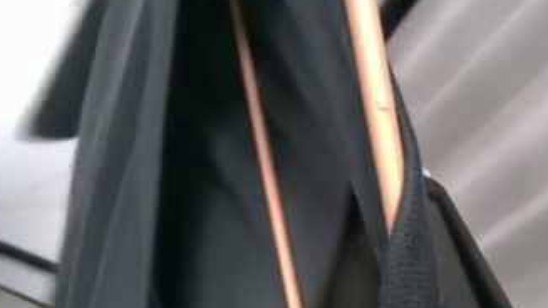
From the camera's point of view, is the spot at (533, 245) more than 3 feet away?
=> Yes
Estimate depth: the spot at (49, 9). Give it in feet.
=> 4.6 feet
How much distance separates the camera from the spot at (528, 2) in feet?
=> 4.0 feet
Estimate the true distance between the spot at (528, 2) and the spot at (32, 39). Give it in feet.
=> 3.8 feet
